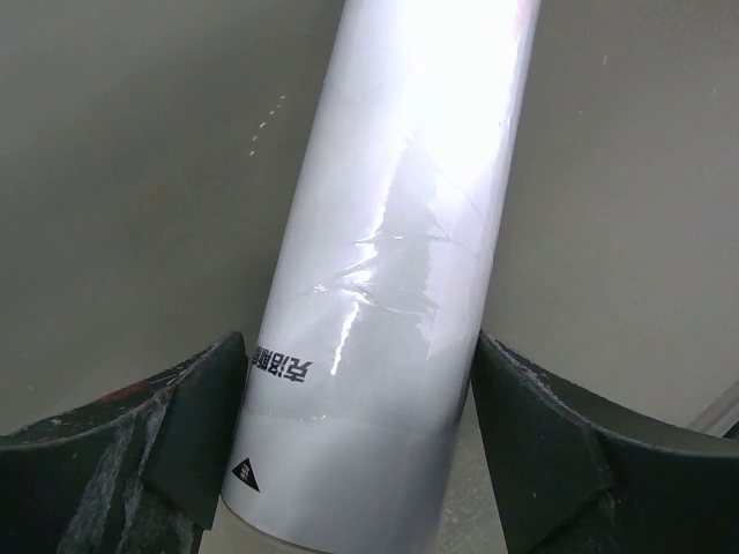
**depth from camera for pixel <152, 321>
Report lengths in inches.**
6.5 in

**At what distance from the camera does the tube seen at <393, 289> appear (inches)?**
4.5 in

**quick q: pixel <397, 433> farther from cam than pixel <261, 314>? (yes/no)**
No

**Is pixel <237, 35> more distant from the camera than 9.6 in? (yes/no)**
No

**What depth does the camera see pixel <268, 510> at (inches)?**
4.2 in

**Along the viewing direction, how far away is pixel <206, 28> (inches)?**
7.0 in

